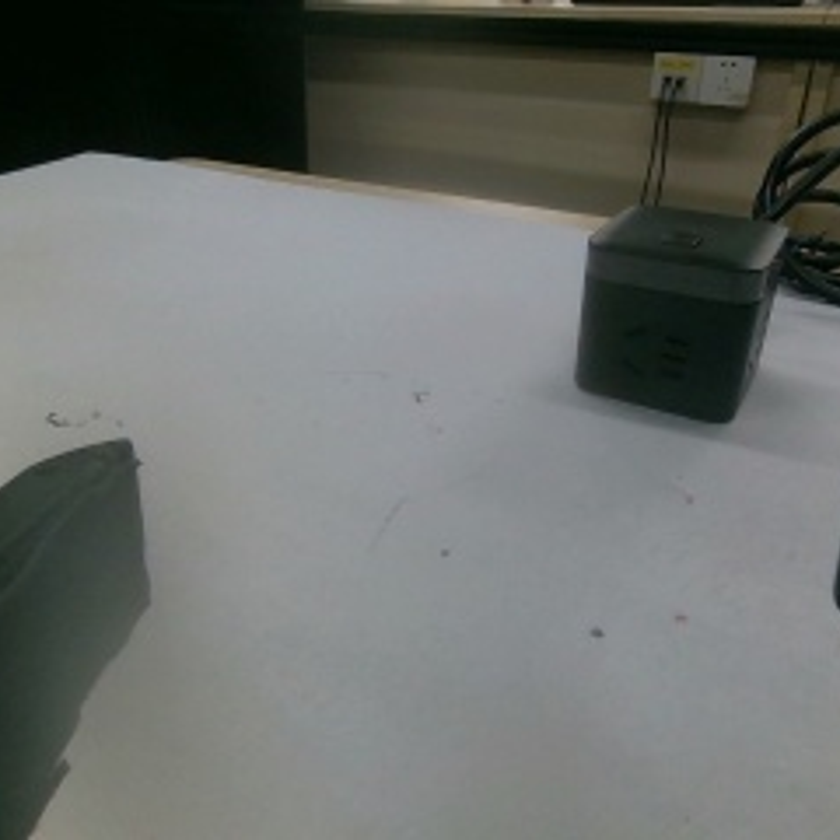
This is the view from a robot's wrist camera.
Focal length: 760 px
Prompt: Width across the dark grey power adapter, please.
A. 0.024 meters
B. 0.059 meters
C. 0.015 meters
D. 0.038 meters
Response: B. 0.059 meters

Prompt: What's the distance from my viewpoint to the dark grey power adapter?
A. 0.245 meters
B. 1.097 meters
C. 0.665 meters
D. 0.404 meters
Response: A. 0.245 meters

